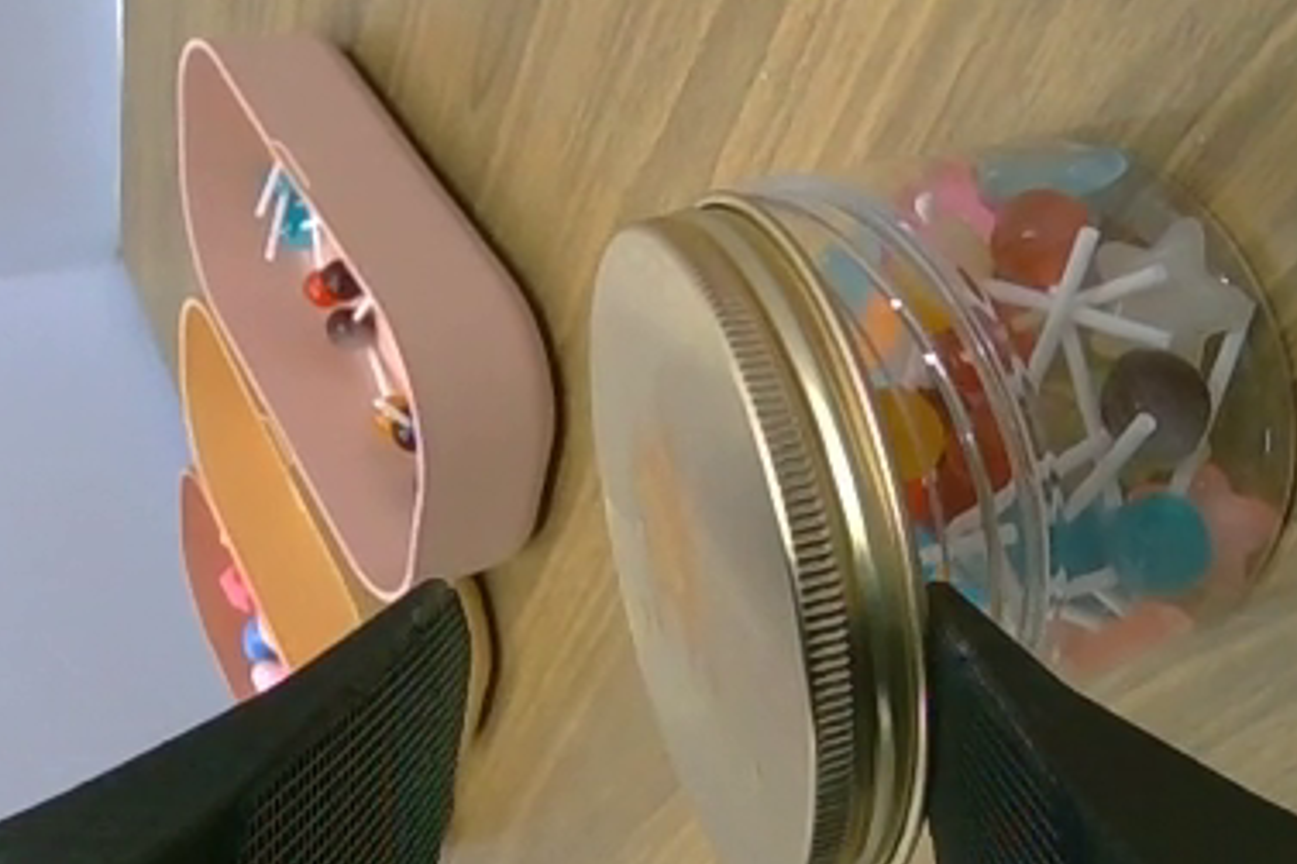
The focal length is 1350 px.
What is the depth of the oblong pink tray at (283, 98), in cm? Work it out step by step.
Real size: about 17.5 cm
Opposite edges: (227, 39), (503, 559)
Size in the image = sqrt((503 - 227)^2 + (559 - 39)^2) = 589 px
Distance = focal length * real size / size in the image = 1350 * 17.5 / 589 = 40.1 cm
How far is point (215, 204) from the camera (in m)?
0.461
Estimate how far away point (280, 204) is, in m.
0.460
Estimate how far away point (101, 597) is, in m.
0.720
